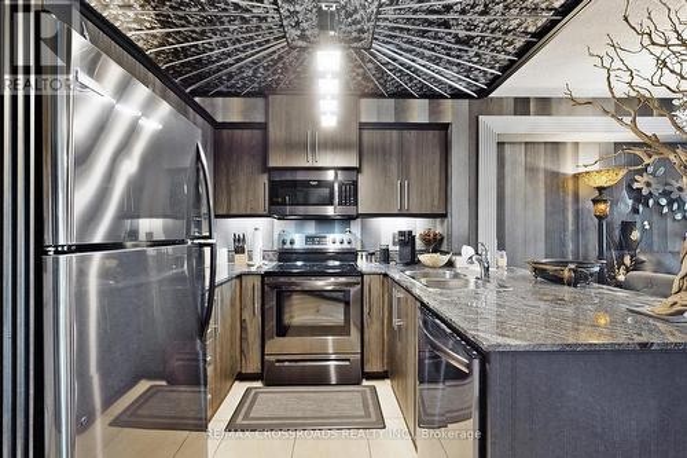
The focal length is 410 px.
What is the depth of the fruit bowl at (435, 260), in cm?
338.9
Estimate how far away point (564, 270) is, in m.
2.205
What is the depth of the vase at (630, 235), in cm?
430.5
